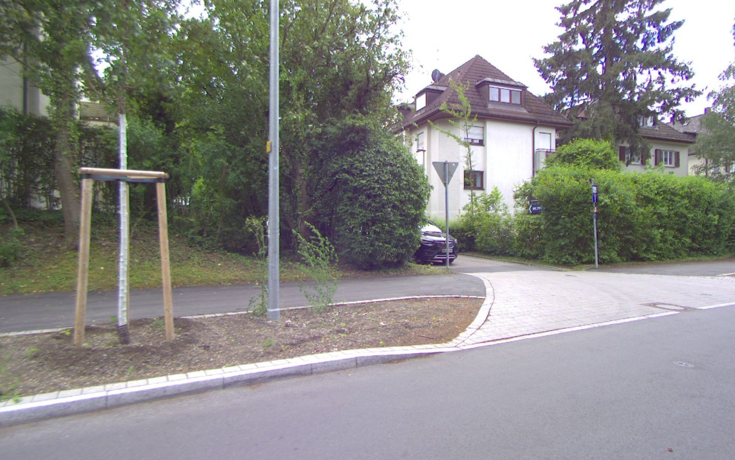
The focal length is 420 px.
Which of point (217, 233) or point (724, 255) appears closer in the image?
point (217, 233)

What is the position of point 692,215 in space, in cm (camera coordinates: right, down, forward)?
(1486, -62, 1927)

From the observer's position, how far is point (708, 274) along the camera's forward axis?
12959mm

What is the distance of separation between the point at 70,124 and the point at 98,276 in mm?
3401

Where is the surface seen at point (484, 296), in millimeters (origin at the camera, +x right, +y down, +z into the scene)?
(2237, 1220, 8020)

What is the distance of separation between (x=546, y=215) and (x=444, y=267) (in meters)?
6.48

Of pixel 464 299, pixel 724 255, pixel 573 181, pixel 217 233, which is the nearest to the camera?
pixel 464 299

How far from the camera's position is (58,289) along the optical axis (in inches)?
293

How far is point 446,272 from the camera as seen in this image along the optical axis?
37.5 ft

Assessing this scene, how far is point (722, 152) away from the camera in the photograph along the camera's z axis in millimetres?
31306

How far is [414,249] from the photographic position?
14.6m

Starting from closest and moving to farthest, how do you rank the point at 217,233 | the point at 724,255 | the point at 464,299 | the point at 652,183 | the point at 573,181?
the point at 464,299
the point at 217,233
the point at 573,181
the point at 652,183
the point at 724,255

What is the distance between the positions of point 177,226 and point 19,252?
3408mm

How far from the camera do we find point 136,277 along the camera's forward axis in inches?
330

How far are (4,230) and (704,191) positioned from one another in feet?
85.7

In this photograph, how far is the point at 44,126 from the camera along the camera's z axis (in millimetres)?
10114

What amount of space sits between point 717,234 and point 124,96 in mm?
26393

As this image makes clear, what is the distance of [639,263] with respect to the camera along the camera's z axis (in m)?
15.8

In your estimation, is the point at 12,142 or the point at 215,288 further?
the point at 12,142

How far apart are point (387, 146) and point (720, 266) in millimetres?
13697

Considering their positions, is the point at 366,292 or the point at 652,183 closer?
the point at 366,292

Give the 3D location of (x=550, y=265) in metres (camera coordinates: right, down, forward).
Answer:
(6.64, 1.24, 15.24)

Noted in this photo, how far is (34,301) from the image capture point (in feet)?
21.6
